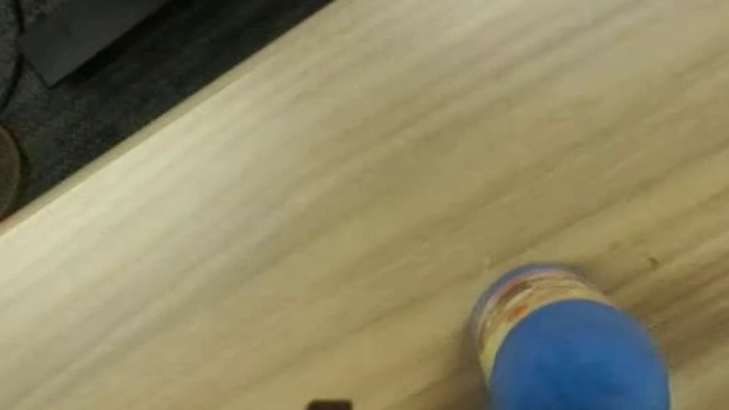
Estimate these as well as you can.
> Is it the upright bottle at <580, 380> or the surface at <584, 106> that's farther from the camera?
the surface at <584, 106>
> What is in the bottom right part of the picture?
A container with a blue lid
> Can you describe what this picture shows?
A slightly blurry view looking down at a light wooden tabletop with a blue-topped container standing on it and a dark floor beyond the table's edge.
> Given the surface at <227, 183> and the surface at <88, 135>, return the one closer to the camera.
the surface at <227, 183>
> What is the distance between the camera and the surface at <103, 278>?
25.3 cm
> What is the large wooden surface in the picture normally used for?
It is normally used as a flat place to put things or work on.
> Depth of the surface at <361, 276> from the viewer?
25.1 cm
